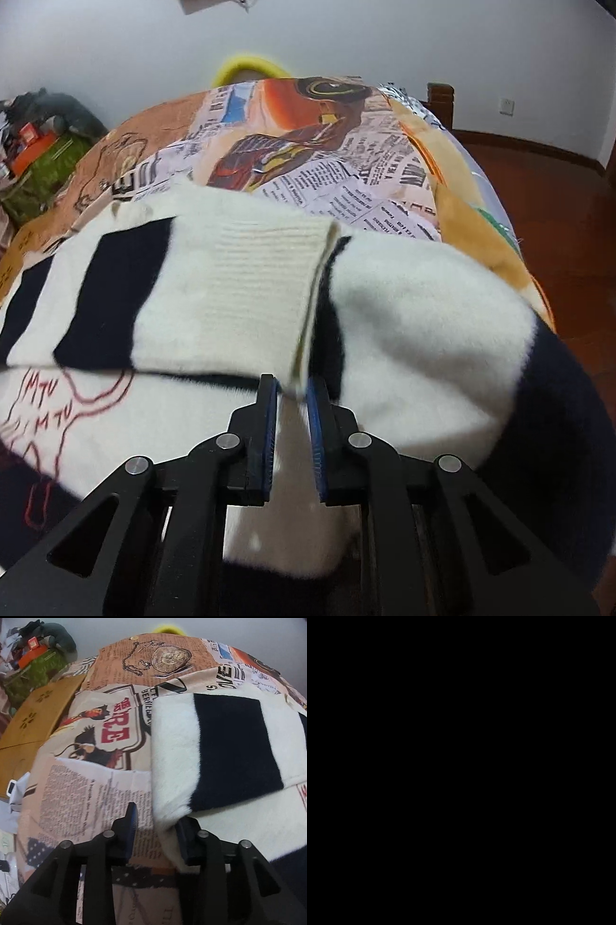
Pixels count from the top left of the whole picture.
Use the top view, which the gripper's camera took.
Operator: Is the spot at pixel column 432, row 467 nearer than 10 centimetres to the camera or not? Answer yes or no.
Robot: Yes
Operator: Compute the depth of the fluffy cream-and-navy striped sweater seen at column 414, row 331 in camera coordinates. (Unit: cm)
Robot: Approximately 10.2 centimetres
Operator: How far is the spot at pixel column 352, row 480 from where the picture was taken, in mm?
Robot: Approximately 65 millimetres
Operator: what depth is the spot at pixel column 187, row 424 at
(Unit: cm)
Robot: Approximately 13.0 centimetres
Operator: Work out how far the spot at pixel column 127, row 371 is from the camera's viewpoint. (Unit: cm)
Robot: Approximately 15.7 centimetres
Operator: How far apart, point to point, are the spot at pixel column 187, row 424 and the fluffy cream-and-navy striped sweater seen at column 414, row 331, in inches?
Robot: Approximately 4.5 inches
